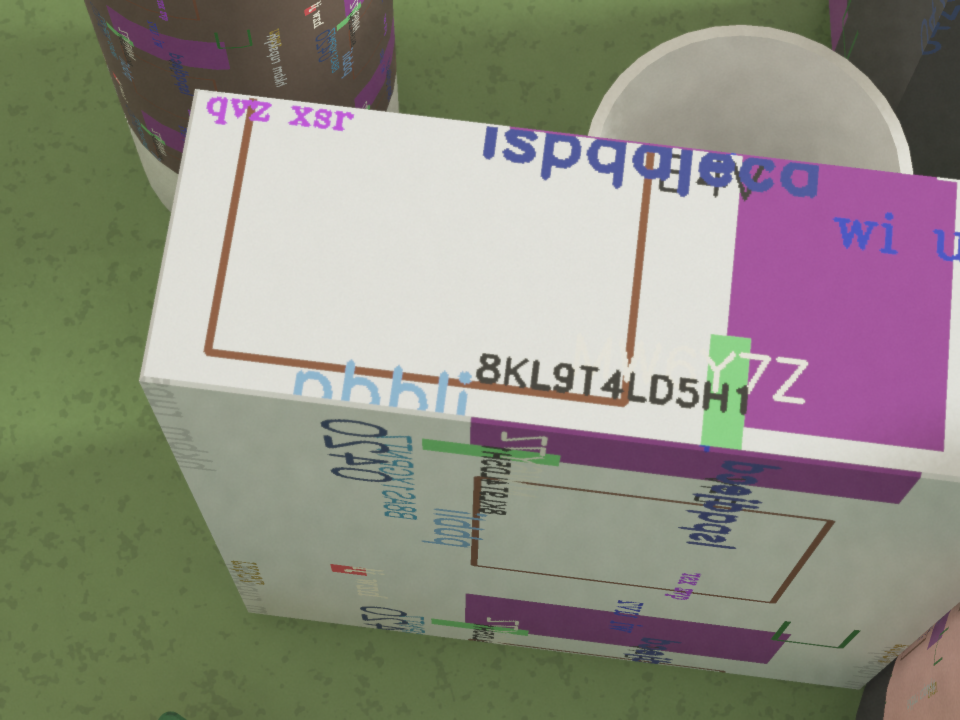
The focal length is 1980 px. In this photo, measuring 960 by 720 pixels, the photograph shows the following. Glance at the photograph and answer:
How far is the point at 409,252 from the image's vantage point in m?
0.352

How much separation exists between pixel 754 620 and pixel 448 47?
21.0cm

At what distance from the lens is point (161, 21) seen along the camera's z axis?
0.440 m

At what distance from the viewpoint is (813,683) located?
1.716 ft

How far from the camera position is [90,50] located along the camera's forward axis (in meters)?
0.583

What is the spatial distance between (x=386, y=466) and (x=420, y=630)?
155mm

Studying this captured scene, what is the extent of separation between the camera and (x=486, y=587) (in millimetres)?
463

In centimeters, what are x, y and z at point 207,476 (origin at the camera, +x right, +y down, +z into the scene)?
(-5.5, 2.4, 39.9)

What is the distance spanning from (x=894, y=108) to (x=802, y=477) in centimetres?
18.2

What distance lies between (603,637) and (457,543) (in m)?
0.088

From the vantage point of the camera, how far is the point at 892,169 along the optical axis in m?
0.489

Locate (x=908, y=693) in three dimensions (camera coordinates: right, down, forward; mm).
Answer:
(99, 77, 457)

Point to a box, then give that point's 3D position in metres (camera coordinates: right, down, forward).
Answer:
(564, 387), at (0.015, 0.005, 0.344)

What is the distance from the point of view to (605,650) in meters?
0.516

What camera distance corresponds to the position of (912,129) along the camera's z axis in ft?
1.677

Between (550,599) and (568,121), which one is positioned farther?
(568,121)

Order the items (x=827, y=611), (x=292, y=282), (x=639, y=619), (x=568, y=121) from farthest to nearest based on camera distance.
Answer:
(x=568, y=121) > (x=639, y=619) > (x=827, y=611) > (x=292, y=282)

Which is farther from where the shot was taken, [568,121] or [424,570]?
[568,121]
